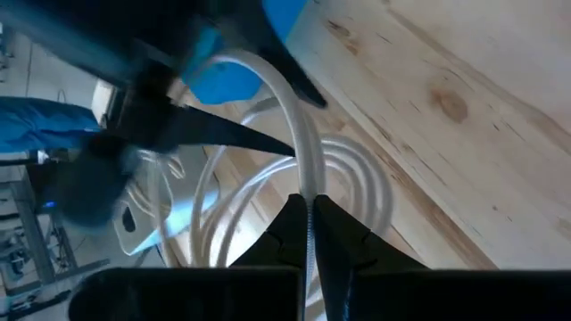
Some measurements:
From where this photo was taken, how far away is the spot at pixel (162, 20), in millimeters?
about 130 millimeters
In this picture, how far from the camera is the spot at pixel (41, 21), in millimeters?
about 114 millimeters
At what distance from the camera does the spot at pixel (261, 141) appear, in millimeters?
about 161 millimeters
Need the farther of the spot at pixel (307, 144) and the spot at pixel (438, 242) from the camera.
the spot at pixel (438, 242)
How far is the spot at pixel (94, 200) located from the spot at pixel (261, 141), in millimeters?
about 85 millimeters
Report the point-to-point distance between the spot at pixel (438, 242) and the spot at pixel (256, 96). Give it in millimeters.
about 260 millimeters
